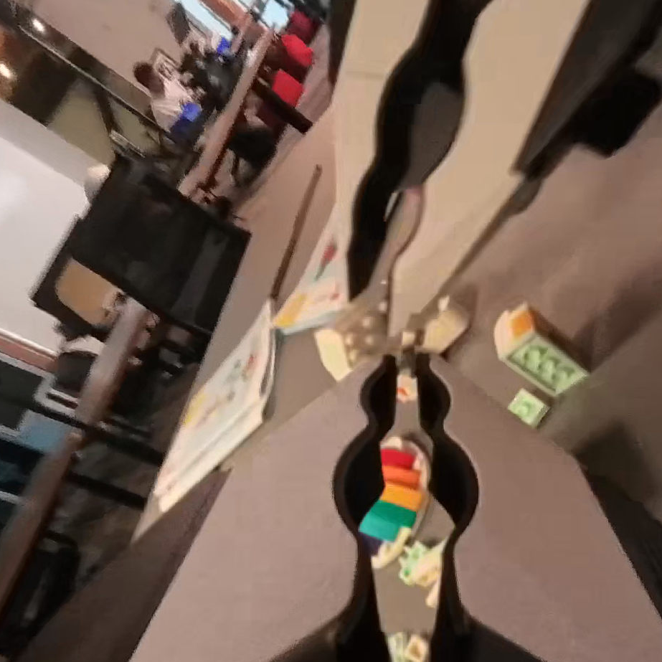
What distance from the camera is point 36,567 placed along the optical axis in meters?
2.638

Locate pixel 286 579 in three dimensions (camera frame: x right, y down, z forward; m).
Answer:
(-0.006, 0.033, 0.073)

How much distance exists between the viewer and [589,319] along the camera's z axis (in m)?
0.214

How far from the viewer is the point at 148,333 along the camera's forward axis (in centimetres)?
252.9

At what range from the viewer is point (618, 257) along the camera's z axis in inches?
8.61

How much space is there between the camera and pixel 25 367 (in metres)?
2.011

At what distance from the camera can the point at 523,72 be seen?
14.6 cm

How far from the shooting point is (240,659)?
0.063 metres

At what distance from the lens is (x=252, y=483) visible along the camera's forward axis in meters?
0.092

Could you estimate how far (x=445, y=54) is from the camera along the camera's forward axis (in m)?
0.174
